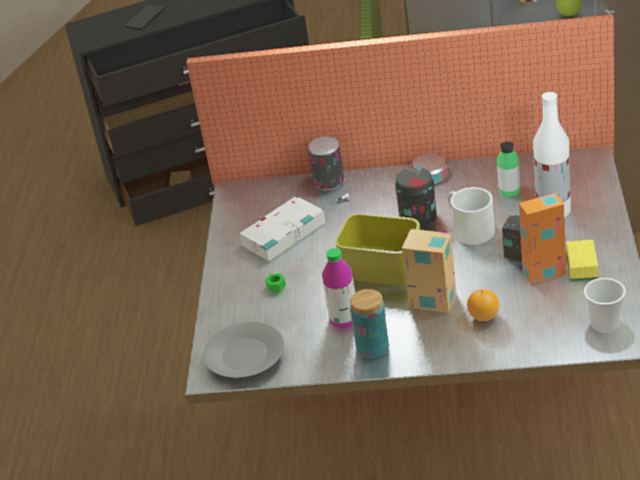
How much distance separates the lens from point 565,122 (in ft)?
10.720

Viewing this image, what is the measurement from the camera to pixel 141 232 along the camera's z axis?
452.8cm

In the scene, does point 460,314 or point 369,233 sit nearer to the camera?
point 460,314

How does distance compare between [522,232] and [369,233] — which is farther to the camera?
[369,233]

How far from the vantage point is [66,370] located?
403.3cm

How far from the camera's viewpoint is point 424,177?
121.27 inches

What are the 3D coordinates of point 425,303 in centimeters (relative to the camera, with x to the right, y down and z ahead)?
(22.1, 13.3, 289.2)

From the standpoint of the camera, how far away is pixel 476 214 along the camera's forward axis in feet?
9.868

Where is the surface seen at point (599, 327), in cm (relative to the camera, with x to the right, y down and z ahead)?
(56.0, 17.5, 277.1)

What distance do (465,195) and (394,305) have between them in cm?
32.8

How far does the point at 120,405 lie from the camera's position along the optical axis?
388.4 centimetres

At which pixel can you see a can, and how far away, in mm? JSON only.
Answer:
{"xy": [326, 163], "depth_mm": 3242}

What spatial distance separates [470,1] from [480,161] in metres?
0.871

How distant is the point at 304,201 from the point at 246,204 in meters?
0.163

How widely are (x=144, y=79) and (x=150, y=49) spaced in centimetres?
23.9

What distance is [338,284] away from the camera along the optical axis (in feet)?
9.256

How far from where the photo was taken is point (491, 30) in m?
3.128

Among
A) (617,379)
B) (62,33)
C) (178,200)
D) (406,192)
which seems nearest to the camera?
(406,192)
